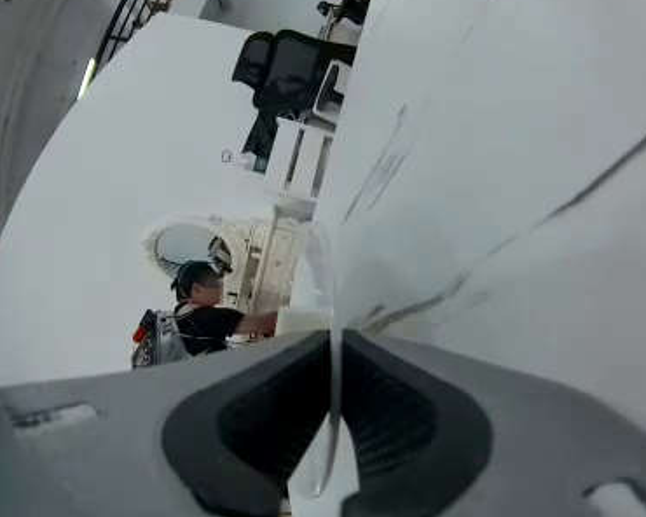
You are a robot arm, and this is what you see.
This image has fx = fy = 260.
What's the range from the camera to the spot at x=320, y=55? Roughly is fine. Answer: ~106 cm
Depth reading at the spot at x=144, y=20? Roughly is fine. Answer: ~225 cm
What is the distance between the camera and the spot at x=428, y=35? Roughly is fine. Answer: ~13 cm
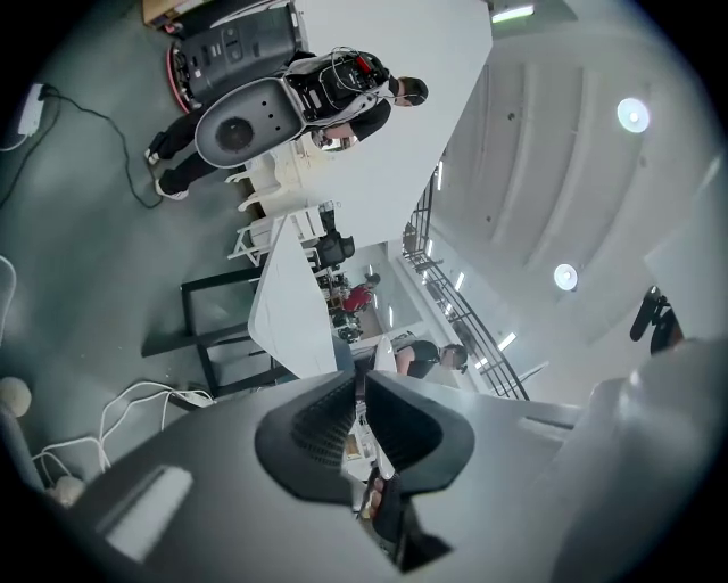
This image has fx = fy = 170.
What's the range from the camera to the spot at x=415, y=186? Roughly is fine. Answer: ~223 cm
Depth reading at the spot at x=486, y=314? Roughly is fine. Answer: ~510 cm
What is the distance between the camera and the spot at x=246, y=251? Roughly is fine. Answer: ~126 cm
